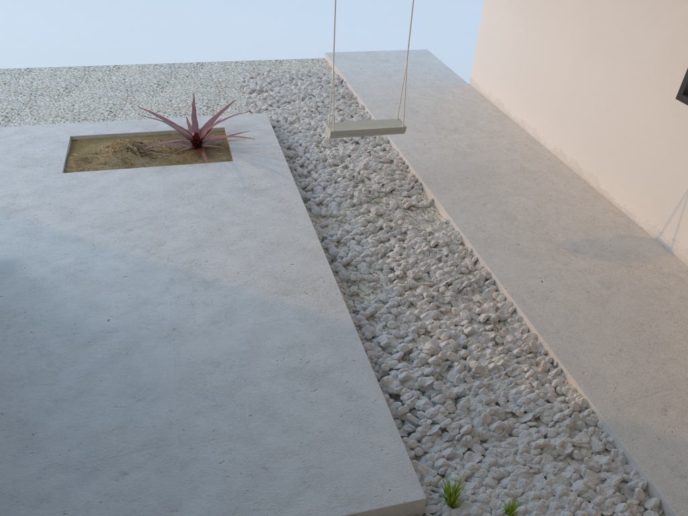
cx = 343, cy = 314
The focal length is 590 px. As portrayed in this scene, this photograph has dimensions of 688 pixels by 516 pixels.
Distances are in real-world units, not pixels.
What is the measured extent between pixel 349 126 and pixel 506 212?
3.48 ft

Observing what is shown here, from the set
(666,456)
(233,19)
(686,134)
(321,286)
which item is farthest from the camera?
(233,19)

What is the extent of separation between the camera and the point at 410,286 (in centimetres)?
300

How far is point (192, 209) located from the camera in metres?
3.30

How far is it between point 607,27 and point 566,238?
134 centimetres

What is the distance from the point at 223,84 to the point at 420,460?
4.15 m

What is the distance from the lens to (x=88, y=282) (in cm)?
275

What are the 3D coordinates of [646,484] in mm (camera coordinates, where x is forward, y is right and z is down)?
(2118, 1078, 607)

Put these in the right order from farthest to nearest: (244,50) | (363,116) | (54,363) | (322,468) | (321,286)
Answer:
(244,50) > (363,116) > (321,286) > (54,363) > (322,468)

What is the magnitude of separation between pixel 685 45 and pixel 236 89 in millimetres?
3419

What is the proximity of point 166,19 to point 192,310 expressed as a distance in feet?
26.7

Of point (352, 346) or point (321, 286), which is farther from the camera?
point (321, 286)

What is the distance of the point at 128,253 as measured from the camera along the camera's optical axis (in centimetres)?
294

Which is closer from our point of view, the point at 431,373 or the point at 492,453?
the point at 492,453

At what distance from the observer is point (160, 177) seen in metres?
3.58

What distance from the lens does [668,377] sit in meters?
2.52

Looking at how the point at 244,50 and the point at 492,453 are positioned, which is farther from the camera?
the point at 244,50

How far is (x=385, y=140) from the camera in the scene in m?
4.32

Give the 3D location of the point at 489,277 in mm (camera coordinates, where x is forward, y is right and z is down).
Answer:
(3071, 753, -191)

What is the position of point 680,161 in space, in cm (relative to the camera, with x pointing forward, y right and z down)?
(315, 178, -81)

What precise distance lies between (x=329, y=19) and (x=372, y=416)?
8.93 m

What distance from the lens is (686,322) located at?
2.82 m

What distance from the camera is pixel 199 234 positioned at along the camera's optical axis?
3104 millimetres
